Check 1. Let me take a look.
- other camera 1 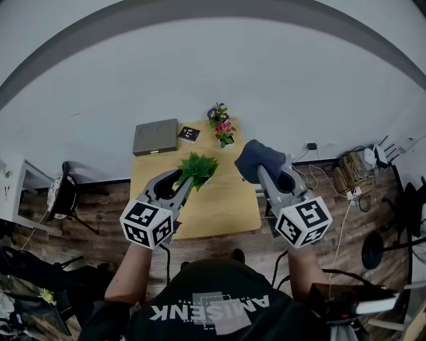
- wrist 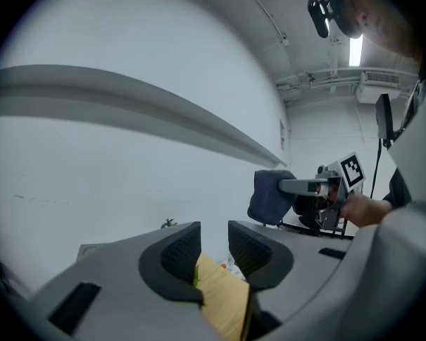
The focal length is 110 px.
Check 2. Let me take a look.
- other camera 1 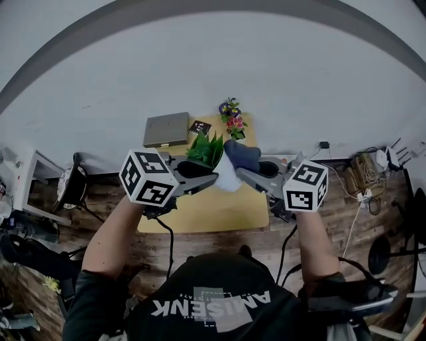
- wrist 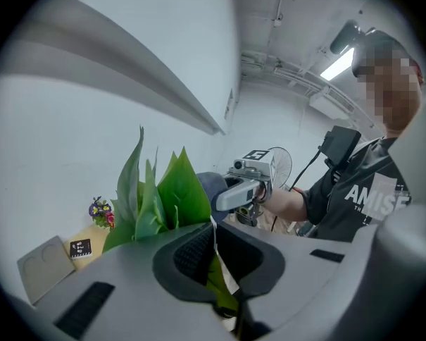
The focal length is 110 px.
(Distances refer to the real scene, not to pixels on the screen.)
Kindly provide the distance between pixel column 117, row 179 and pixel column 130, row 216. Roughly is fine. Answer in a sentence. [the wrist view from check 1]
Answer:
It comes to 7 in.
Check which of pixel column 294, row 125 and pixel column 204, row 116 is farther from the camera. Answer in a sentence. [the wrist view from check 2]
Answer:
Pixel column 294, row 125 is farther.
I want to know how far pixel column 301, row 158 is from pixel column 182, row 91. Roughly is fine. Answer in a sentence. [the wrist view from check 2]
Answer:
I get 113 in.
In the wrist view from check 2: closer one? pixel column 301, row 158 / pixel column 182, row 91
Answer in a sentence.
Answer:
Pixel column 182, row 91 is nearer.
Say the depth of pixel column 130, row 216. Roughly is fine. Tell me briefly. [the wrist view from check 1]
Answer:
16 in.
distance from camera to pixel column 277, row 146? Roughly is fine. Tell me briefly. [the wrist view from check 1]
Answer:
Roughly 57 in from the viewpoint.
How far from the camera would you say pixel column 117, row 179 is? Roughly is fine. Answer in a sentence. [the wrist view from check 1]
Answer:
Its depth is about 15 in.
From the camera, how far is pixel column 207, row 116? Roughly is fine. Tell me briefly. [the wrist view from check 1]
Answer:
Looks like 22 in.
